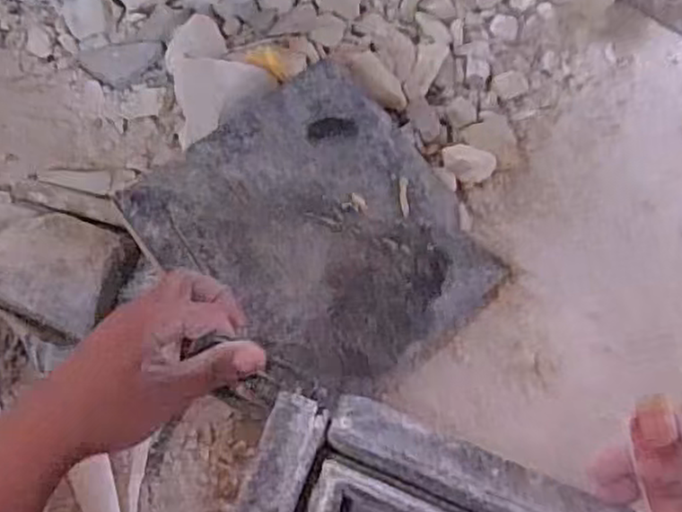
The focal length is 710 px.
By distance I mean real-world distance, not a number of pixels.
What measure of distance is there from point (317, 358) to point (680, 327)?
12.72 inches

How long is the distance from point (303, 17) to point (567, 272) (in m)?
0.341

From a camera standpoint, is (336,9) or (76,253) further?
(336,9)

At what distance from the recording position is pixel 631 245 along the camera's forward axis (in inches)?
27.44

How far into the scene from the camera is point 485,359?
60.9 centimetres

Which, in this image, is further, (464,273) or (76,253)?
(464,273)

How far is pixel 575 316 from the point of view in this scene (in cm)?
64.8

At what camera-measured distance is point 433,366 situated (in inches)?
23.44

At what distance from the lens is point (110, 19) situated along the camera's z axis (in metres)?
0.673

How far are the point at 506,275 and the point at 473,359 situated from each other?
8.9 centimetres

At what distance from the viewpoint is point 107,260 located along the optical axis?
544 millimetres

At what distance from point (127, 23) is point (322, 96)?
0.726 feet

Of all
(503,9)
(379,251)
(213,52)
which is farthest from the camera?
(503,9)

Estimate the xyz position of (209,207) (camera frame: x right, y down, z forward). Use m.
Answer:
(-0.107, -0.039, 0.565)

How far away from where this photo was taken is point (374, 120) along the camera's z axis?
2.059 ft

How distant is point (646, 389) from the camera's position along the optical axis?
0.629 metres

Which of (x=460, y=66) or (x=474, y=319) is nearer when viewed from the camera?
(x=474, y=319)

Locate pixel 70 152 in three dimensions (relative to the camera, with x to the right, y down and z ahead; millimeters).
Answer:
(-250, -95, 624)

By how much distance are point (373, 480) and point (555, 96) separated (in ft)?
1.760

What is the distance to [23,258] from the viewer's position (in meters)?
0.513

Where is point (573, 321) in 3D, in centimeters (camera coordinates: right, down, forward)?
(19.2, 5.3, 64.7)

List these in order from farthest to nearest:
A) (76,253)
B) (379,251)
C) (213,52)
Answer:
(213,52)
(379,251)
(76,253)

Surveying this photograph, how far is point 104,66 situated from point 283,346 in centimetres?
32.9
